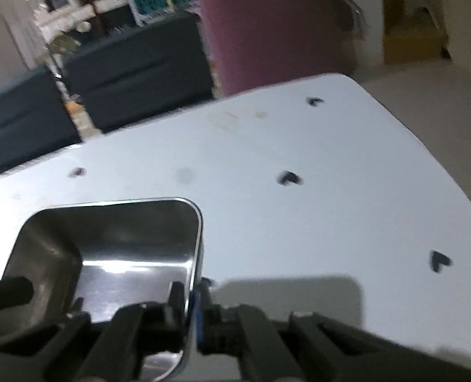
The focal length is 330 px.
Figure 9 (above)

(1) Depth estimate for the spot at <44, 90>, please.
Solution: Somewhere near 81.1 centimeters.
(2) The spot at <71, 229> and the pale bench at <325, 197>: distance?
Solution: About 29.0 centimeters, straight-line.
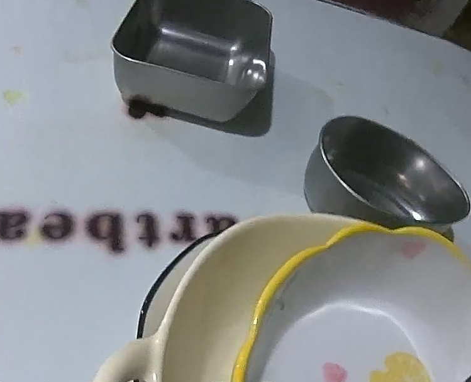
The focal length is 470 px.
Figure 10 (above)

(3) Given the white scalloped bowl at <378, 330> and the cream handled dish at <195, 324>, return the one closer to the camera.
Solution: It looks like the cream handled dish is nearer.
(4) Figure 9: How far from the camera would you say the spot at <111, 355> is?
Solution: Roughly 6.0 centimeters.
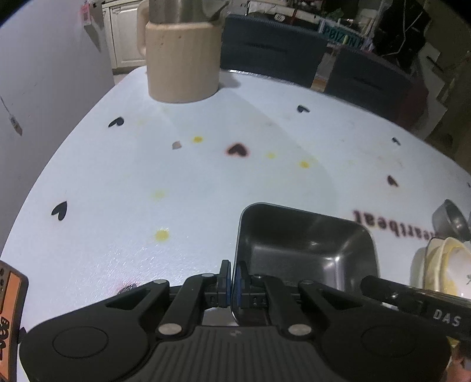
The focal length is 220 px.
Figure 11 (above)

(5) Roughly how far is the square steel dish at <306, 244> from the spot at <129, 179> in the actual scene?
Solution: About 23.9 centimeters apart.
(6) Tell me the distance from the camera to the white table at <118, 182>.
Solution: Approximately 26.7 centimeters.
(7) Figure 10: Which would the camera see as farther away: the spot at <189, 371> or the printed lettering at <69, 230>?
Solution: The printed lettering at <69, 230> sits farther back.
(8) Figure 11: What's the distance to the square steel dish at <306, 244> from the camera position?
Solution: About 22.5 centimeters from the camera.
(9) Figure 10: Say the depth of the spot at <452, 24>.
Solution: I'd estimate 242.3 centimeters.
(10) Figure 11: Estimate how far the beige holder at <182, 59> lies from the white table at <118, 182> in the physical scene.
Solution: It comes to 22.7 centimeters.
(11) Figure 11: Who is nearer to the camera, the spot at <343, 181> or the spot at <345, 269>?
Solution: The spot at <345, 269> is closer to the camera.
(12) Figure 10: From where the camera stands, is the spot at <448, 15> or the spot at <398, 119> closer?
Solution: It looks like the spot at <398, 119> is nearer.
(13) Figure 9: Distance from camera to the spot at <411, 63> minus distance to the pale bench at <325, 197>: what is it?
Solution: Around 180.7 centimeters, I think.
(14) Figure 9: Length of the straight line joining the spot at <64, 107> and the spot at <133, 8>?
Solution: Best guess: 117.6 centimeters.
